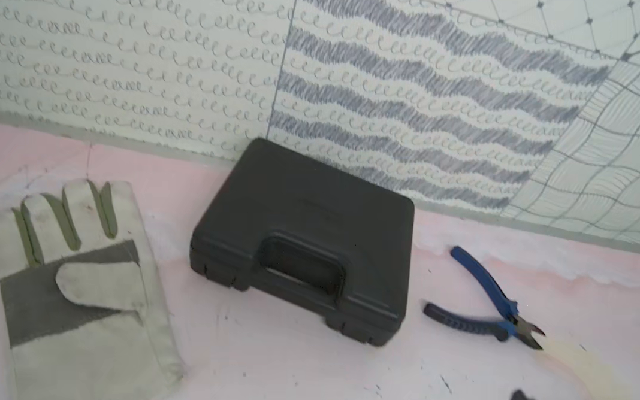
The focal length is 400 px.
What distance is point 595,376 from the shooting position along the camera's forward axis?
19.04 inches

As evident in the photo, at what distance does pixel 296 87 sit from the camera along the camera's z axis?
52.2 centimetres

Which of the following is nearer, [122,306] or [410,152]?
[122,306]

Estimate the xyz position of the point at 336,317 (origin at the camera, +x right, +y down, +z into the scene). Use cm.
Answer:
(1.7, 11.4, 42.1)

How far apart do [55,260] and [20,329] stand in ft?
0.226

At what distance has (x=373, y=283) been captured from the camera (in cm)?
41.4

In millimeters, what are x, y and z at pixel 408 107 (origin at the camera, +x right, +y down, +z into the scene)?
(119, -117, 542)

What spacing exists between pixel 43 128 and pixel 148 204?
19.2cm

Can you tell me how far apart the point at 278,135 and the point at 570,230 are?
1.701ft

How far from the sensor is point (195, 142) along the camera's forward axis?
22.62 inches

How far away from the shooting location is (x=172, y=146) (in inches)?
22.73

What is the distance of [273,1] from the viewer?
1.492 feet

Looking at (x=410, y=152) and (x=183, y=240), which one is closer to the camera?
(x=183, y=240)

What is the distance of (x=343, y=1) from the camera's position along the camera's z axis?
455 millimetres

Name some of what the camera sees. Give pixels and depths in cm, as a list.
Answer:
- glove [80,296]: 38.0 cm

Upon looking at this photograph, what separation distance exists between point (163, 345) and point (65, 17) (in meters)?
0.370

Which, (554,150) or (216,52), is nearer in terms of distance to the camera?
(216,52)

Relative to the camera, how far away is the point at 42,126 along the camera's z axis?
53.9 cm
